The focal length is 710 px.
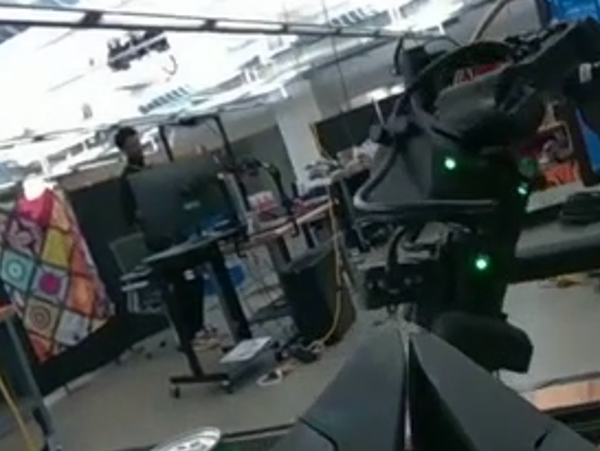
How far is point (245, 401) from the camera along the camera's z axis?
4.03 m

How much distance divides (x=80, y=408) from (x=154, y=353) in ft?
2.52

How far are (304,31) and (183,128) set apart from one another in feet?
3.78

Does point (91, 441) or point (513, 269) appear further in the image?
point (91, 441)

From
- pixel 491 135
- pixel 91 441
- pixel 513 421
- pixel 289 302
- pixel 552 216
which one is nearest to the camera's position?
pixel 513 421

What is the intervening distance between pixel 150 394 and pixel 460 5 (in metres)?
3.50

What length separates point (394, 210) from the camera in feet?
1.57

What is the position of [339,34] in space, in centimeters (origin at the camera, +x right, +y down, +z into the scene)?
(29.9, -141.8, 530.1)

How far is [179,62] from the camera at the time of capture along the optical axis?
5409 millimetres

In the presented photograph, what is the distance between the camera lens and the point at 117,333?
18.818 feet

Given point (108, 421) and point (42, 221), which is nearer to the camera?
point (108, 421)

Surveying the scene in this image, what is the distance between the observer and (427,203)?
1.550 ft

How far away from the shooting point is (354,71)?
5360 mm

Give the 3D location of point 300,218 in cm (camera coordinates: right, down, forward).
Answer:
(0.6, -4.5, 503.9)

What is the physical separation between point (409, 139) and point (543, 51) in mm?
180

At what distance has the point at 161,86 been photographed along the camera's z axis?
5.45 meters

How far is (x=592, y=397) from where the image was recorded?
0.88 m

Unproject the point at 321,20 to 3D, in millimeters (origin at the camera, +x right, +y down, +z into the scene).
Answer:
(167, -1509, 5282)

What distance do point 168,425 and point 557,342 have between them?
219.8cm

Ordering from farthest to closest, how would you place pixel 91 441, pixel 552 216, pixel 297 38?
pixel 297 38 → pixel 91 441 → pixel 552 216

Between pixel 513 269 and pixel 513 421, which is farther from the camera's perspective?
pixel 513 269

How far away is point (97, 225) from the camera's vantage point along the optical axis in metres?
5.66

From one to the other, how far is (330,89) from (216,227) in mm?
1543
